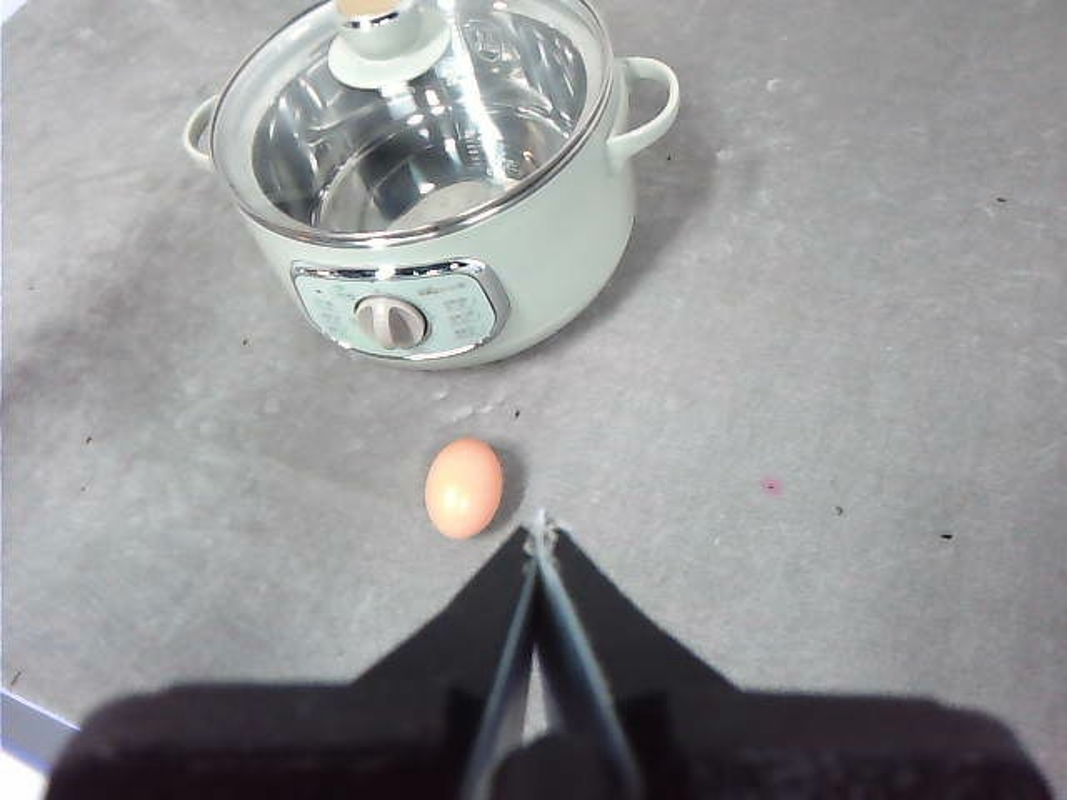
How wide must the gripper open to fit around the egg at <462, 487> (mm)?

It measures about 44 mm.

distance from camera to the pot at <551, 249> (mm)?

Its depth is about 417 mm.

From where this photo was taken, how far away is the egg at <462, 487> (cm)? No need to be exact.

41 cm, roughly.

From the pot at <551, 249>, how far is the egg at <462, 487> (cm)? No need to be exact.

roughly 14 cm

